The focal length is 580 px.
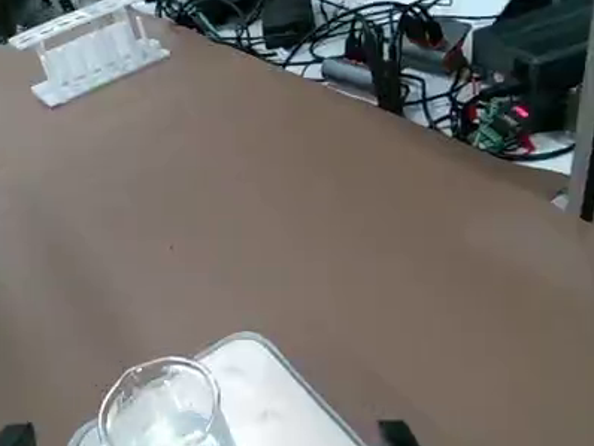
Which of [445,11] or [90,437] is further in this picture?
[445,11]

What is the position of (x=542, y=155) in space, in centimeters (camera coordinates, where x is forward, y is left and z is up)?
(56.9, -23.1, 6.4)

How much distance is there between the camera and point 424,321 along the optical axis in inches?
16.56

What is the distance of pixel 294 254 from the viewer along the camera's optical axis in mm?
501

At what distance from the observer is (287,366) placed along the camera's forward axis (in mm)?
358

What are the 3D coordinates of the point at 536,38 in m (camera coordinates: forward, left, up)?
(0.638, -0.254, 0.197)

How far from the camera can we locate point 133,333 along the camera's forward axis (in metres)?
0.454

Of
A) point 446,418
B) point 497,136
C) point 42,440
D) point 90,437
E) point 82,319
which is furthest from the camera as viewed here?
point 497,136

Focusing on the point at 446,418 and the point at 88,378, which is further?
the point at 88,378

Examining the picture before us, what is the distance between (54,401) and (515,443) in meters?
0.310

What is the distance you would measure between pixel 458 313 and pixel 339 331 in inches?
3.35

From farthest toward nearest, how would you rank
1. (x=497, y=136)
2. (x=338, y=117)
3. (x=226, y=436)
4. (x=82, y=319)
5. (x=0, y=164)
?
(x=0, y=164) > (x=338, y=117) > (x=497, y=136) > (x=82, y=319) > (x=226, y=436)

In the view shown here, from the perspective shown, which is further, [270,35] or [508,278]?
[270,35]

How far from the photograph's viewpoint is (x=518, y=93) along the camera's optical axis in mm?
620

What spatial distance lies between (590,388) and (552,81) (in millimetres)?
350

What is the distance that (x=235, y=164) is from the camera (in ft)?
2.073

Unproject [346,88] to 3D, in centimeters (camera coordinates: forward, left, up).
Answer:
(75.2, -6.3, 17.3)

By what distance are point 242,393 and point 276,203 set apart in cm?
24.8

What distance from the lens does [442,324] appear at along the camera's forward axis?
1.369ft

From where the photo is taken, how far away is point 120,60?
3.006 ft

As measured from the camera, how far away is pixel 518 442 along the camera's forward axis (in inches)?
13.44

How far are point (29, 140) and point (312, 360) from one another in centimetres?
57.7

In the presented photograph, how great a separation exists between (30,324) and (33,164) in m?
0.310
